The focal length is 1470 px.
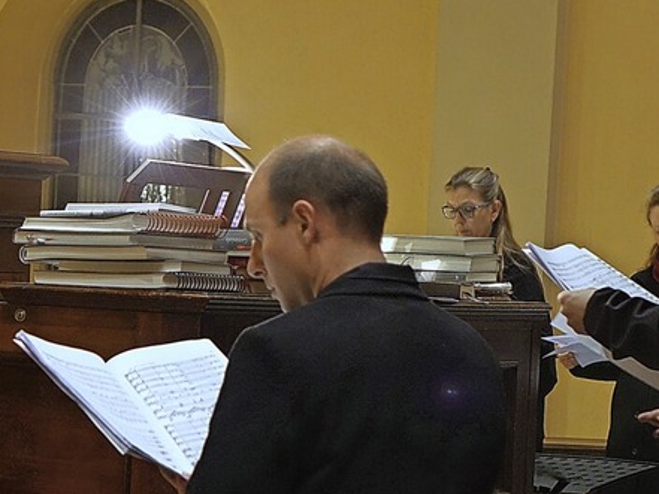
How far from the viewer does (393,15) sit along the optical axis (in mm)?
7372

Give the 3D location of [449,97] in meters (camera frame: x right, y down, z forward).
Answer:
(0.58, -0.73, 7.12)

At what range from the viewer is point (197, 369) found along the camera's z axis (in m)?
2.31

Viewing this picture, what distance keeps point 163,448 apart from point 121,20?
6.89 meters

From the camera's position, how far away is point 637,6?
678 centimetres

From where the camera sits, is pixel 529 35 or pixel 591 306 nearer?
pixel 591 306

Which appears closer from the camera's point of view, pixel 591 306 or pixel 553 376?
pixel 591 306

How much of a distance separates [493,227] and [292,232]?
2849 millimetres

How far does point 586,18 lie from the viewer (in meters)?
6.90

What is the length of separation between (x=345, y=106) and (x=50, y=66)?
7.34ft

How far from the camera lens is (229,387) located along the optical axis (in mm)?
1882

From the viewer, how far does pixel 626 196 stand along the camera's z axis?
6769mm

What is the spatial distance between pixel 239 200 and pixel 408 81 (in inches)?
166

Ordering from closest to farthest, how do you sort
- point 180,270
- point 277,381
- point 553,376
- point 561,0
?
point 277,381 → point 180,270 → point 553,376 → point 561,0

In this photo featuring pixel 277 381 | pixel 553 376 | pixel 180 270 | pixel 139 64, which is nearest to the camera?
pixel 277 381

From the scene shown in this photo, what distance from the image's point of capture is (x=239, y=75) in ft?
25.4

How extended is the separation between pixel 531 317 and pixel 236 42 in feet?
15.9

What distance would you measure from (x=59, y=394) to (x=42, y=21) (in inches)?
246

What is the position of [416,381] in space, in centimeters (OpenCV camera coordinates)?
(11, 18, 193)

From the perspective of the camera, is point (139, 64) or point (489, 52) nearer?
point (489, 52)

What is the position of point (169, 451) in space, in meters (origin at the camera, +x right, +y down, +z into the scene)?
(-0.23, 0.30, 2.12)

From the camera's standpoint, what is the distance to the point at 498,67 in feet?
22.9

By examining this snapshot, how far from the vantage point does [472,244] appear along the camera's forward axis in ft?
11.0
